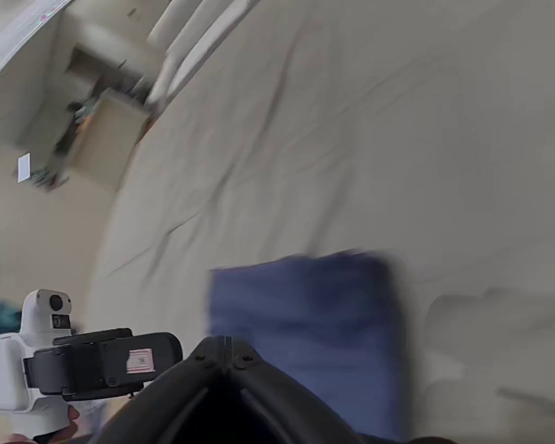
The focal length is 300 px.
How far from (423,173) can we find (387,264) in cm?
7.9

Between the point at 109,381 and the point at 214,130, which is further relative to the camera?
the point at 214,130

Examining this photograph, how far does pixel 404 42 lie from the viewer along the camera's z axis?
28.9 centimetres

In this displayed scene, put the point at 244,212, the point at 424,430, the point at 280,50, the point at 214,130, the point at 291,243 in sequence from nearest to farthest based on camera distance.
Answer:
1. the point at 424,430
2. the point at 291,243
3. the point at 244,212
4. the point at 280,50
5. the point at 214,130

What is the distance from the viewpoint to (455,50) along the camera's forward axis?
0.230 metres

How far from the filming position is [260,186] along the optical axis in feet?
1.443

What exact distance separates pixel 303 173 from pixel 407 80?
163mm

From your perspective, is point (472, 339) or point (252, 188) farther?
point (252, 188)

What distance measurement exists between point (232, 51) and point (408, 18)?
2.894 ft

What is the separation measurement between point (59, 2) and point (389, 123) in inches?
199.75

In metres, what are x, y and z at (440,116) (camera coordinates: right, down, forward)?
(0.144, -0.088, 0.232)

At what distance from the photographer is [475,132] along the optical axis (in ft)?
0.661

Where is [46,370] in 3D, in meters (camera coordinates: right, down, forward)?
(-0.175, 0.122, 0.172)

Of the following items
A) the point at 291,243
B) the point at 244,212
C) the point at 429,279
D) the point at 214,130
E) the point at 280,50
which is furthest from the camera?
the point at 214,130

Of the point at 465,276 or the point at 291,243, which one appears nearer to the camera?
the point at 465,276

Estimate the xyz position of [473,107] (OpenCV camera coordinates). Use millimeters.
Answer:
(163, -88, 206)

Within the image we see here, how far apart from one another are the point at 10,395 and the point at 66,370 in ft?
0.223

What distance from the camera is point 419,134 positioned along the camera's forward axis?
246 millimetres

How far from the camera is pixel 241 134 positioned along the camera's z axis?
58.0 cm

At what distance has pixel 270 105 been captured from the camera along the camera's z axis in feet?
1.695

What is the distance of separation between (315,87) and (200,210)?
336 mm

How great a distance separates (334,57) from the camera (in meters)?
0.397

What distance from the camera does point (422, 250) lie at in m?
0.214
